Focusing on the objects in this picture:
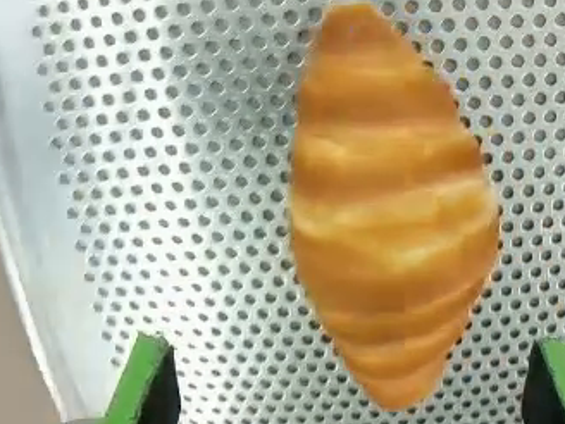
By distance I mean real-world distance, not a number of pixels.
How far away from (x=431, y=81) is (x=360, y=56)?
23 mm

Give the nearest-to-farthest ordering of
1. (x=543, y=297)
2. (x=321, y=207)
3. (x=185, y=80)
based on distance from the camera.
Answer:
(x=321, y=207)
(x=185, y=80)
(x=543, y=297)

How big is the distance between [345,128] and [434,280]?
2.09 inches

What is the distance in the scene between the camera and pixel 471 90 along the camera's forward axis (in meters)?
0.205

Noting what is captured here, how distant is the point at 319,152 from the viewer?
183 mm

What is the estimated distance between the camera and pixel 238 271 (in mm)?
239

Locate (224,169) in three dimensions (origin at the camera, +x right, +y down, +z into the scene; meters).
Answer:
(-0.021, -0.015, 0.224)

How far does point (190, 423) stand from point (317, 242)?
13.3 cm

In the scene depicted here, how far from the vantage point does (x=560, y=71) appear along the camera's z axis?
0.654ft

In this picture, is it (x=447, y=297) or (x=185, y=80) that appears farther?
(x=185, y=80)

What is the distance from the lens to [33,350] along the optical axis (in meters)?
0.267

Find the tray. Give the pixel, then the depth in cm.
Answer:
(145, 9), 20.3 cm

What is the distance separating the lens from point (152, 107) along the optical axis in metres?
0.217

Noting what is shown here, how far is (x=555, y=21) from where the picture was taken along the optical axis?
0.639ft

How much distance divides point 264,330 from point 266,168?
6.8 centimetres

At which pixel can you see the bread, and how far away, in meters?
(393, 205), 0.178 meters

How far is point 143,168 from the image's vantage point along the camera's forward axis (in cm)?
22.8

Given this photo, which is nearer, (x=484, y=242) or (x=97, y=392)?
(x=484, y=242)

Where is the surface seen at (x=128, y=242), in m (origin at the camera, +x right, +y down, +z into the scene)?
(-0.060, 0.012, 0.238)
